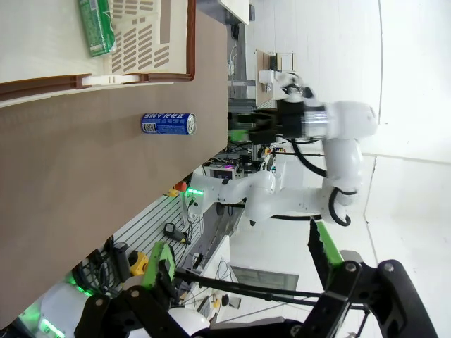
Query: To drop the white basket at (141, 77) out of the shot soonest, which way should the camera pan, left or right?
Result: Right
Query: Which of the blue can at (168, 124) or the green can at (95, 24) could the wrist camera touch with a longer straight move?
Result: The blue can
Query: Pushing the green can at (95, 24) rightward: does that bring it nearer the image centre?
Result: Yes
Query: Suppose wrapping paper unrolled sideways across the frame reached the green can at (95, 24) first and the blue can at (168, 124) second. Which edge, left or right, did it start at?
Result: Left
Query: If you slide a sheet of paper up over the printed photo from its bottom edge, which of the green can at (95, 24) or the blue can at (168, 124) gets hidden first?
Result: The blue can
